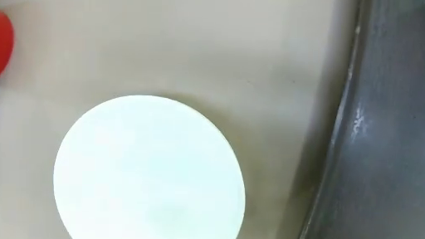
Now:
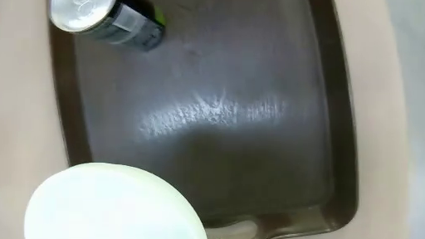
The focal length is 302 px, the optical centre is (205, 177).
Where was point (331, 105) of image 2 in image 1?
out of view
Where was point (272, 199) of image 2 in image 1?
out of view
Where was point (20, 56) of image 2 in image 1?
out of view
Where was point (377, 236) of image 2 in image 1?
out of view
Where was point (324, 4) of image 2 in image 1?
out of view
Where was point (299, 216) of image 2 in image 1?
out of view
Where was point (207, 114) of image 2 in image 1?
out of view
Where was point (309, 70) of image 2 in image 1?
out of view
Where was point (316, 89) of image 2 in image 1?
out of view
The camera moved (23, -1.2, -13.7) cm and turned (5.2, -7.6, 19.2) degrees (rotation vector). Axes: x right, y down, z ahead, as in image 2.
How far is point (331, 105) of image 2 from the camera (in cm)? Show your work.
Same point in image 1: out of view, so can't triangulate
Depth ~ 26.6 cm
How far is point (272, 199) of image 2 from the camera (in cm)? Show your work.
Same point in image 1: out of view, so can't triangulate
Depth ~ 29.9 cm
